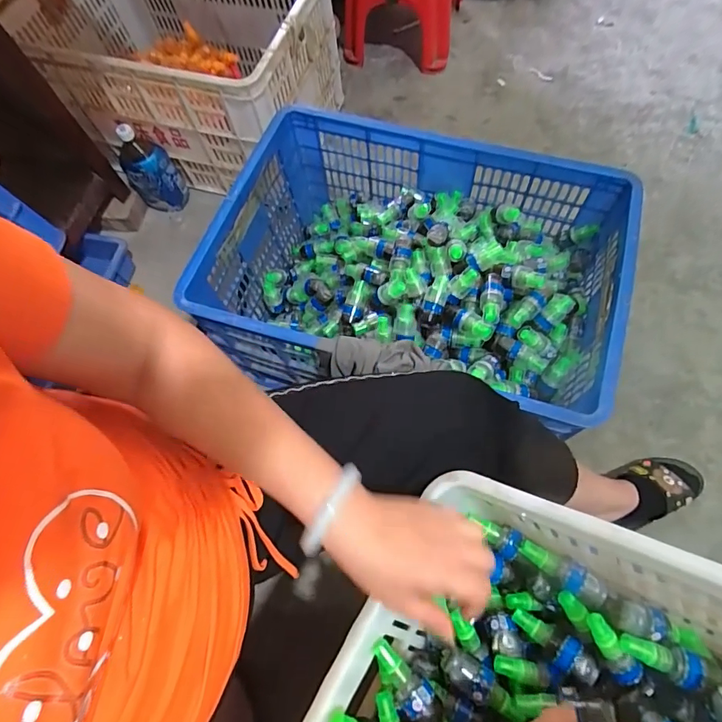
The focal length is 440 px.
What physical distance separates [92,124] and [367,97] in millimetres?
716

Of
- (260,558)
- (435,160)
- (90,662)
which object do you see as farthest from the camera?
(435,160)

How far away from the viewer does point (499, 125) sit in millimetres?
1179

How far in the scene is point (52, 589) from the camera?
0.662 feet

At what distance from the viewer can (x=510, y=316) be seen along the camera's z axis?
2.139 feet

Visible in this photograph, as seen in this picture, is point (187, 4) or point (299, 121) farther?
point (187, 4)

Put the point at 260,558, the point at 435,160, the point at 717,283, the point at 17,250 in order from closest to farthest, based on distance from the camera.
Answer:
the point at 17,250
the point at 260,558
the point at 435,160
the point at 717,283

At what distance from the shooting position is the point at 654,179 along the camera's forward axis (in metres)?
1.06

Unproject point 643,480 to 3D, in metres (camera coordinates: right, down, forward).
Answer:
(0.477, 0.202, 0.722)

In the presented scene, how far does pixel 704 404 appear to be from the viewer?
84.1 centimetres

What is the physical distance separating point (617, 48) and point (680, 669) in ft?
5.26

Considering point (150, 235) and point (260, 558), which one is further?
point (150, 235)

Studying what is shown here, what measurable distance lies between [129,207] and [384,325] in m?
0.80

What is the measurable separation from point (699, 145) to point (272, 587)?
1389 millimetres

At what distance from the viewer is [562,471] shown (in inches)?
24.72

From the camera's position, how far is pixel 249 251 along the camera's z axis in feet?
2.59

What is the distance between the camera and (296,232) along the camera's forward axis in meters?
0.96

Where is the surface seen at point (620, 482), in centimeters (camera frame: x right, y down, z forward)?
(40.9, 19.2, 67.4)

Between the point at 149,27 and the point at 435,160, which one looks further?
the point at 149,27

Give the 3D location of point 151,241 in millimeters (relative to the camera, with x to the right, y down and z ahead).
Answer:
(-517, -294, 1100)

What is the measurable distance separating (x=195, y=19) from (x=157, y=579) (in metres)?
1.32

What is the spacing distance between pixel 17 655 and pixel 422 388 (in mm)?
384

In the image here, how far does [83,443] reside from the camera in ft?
0.76
